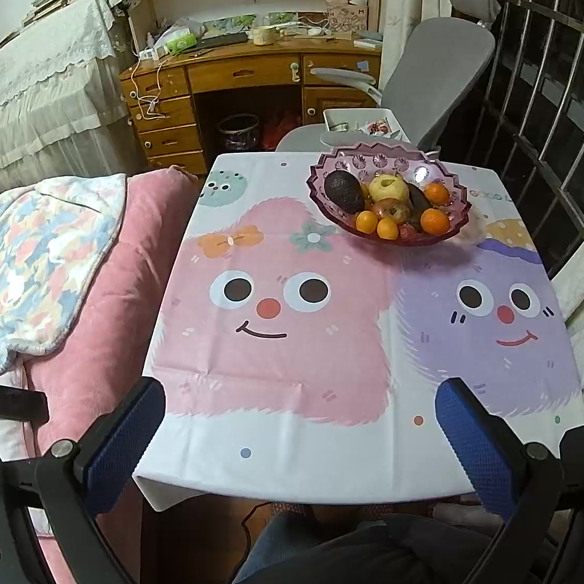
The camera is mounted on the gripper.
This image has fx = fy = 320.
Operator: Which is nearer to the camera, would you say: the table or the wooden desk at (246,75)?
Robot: The table.
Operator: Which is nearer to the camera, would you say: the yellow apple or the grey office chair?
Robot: The yellow apple.
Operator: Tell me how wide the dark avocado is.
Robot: Approx. 7.7 cm.
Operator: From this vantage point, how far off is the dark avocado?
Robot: Approx. 48.3 cm.
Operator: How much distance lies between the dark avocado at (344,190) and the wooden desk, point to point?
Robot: Approx. 103.2 cm.
